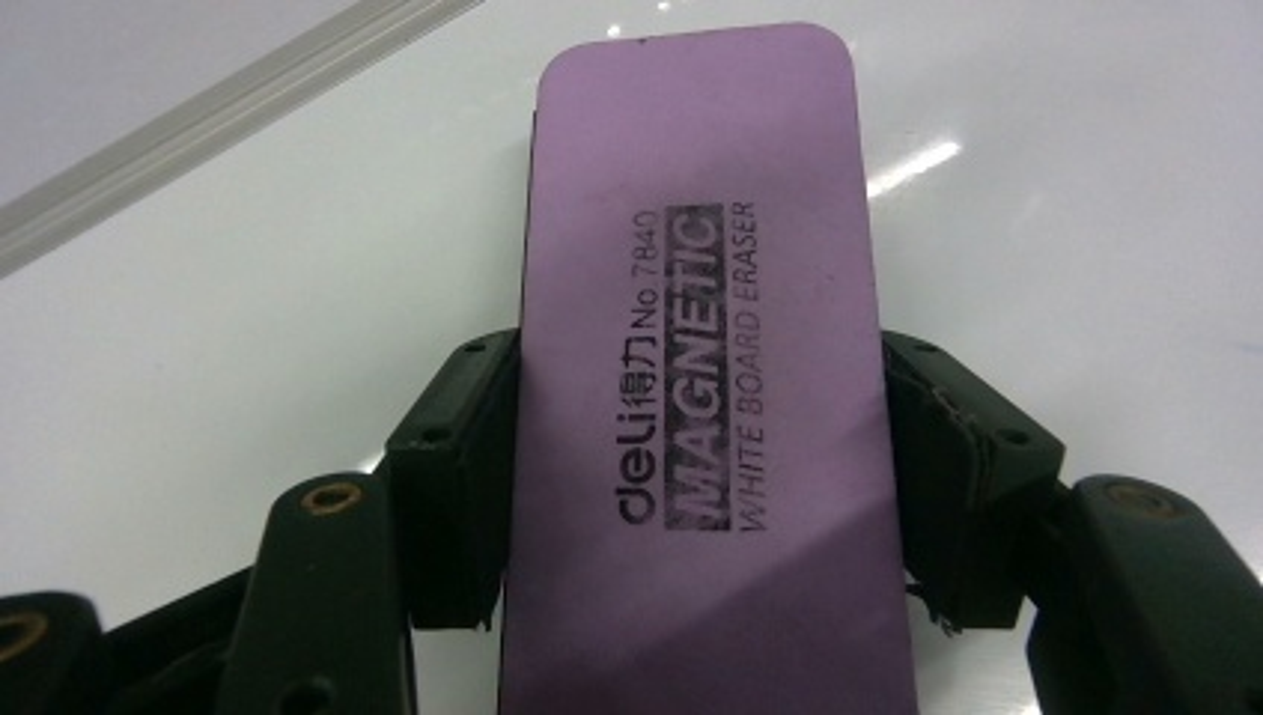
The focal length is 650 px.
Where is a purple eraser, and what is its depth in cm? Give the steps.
Location: (704, 597)
Opposite edges: (522, 369), (880, 369)
Size in pixels = 880 − 522 = 358 px
Physical size ≈ 4.5 cm
Depth = focal length × physical size / size in pixels = 650 × 4.5 / 358 = 8.2 cm
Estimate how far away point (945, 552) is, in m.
0.07
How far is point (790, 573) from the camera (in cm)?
7.5
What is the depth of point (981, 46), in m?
0.13
